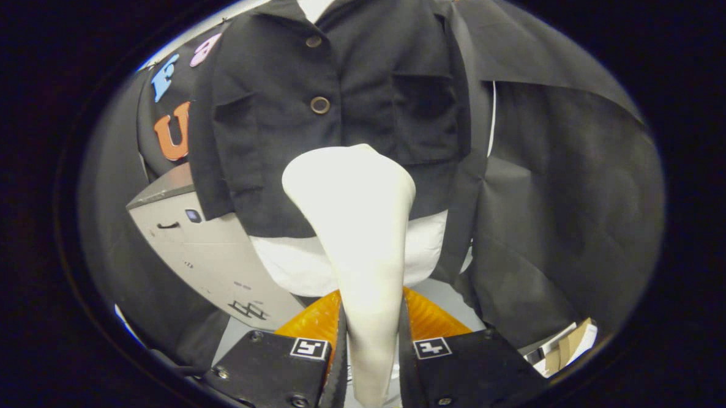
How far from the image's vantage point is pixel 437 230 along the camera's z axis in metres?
0.30

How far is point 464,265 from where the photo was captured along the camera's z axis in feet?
3.24

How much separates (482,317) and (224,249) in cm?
122.7

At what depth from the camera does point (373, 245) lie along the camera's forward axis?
117 mm

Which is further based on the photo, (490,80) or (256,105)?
(490,80)

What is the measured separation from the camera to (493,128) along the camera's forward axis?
644 millimetres

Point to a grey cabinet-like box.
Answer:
[205, 244]

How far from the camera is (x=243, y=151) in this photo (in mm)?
221

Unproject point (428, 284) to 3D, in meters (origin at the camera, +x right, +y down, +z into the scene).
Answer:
(0.409, 0.590, 1.110)

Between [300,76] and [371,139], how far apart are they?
138 mm

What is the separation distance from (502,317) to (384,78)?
3.759 feet

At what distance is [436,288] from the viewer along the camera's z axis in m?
1.07

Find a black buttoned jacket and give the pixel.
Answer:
(321, 111)

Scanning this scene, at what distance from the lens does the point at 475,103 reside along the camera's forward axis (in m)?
0.60

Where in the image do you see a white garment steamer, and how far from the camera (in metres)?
[359, 232], 0.120 metres

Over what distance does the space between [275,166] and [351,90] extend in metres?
0.14

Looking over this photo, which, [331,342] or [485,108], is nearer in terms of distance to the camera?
[331,342]

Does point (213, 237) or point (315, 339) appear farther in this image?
point (213, 237)

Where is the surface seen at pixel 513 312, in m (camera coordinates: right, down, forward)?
(0.695, 0.581, 0.569)

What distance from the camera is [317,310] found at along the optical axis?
0.10m
